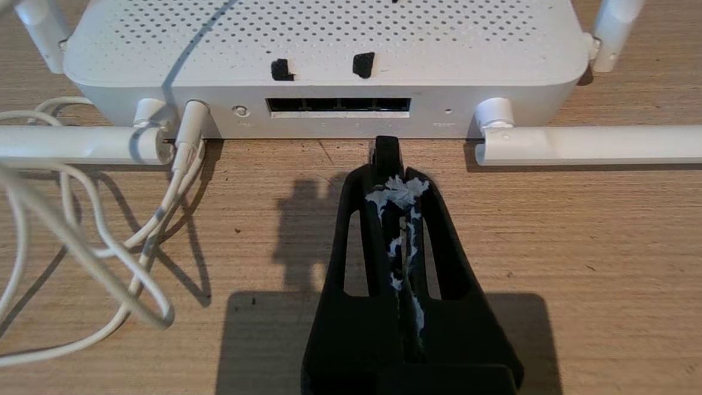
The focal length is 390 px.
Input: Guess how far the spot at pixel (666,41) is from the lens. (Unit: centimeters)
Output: The camera is 18.6 centimeters from the spot at pixel (666,41).
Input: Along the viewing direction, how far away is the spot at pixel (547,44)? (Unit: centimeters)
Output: I'd say 14.1 centimeters.
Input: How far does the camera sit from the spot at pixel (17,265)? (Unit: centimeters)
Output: Maybe 13.9 centimeters.
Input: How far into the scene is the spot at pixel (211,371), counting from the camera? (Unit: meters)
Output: It's about 0.128 meters away.
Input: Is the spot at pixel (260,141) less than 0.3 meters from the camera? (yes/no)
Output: Yes
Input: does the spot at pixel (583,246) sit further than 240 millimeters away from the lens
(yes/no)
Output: No
